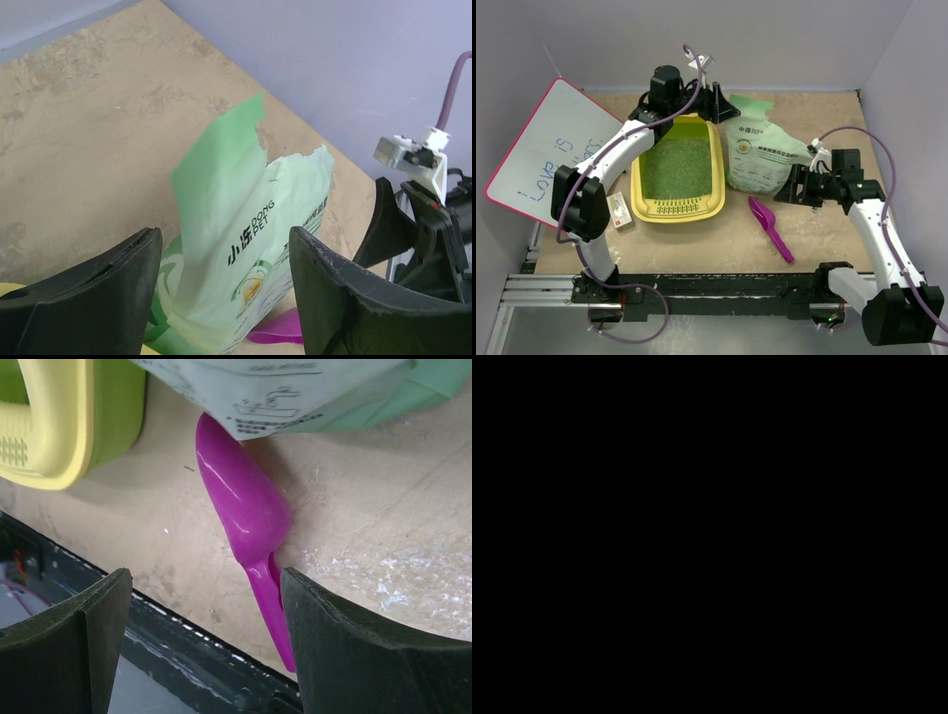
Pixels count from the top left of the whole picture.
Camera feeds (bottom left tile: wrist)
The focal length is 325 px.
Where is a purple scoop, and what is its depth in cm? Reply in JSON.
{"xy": [244, 512], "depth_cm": 23.0}
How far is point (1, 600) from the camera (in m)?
0.67
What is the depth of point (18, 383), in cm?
41.9
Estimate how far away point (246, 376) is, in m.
0.11
